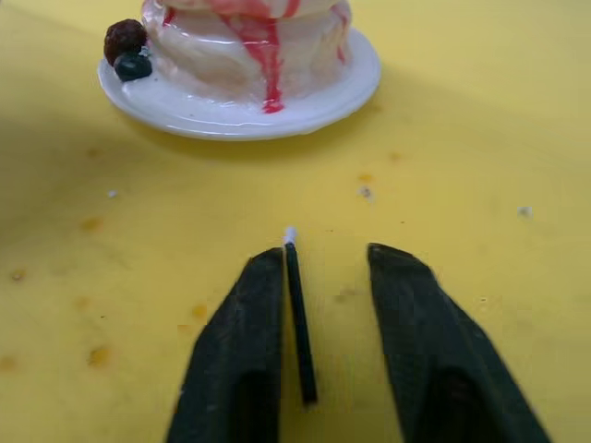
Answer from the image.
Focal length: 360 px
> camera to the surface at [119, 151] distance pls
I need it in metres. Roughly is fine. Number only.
0.13
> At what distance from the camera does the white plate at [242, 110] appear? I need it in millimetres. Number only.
127
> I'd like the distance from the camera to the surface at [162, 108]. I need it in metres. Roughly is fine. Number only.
0.13
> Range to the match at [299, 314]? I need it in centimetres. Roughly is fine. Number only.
9
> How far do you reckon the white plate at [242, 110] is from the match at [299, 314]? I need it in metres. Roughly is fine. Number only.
0.07
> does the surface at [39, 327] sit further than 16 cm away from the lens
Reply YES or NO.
NO
